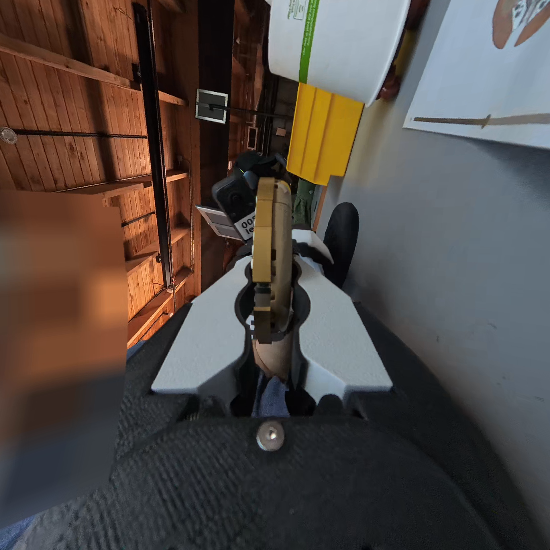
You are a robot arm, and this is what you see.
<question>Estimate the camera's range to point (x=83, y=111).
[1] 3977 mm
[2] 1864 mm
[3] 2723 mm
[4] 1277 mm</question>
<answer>3</answer>
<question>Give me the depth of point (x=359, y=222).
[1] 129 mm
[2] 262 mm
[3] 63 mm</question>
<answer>2</answer>
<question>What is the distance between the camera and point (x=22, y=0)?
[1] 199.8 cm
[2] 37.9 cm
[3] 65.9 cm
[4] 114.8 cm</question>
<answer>1</answer>
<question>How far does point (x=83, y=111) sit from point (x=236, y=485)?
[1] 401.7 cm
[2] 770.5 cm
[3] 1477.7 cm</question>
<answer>1</answer>
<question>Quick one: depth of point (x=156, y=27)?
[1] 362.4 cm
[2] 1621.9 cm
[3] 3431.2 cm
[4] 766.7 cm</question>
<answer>1</answer>
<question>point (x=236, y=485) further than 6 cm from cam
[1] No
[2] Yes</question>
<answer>1</answer>
